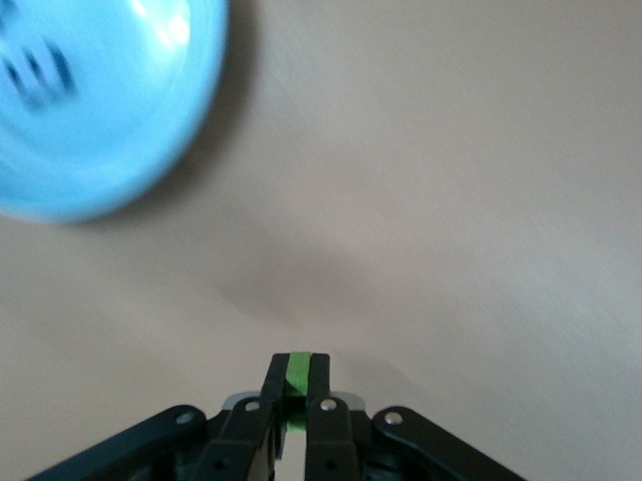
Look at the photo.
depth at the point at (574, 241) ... 18.5 cm
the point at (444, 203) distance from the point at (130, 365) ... 20.2 cm
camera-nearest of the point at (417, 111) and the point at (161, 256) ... the point at (417, 111)
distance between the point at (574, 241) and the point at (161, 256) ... 21.5 cm
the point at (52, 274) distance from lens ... 23.0 cm
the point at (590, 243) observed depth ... 18.4 cm
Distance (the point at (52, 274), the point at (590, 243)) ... 29.4 cm
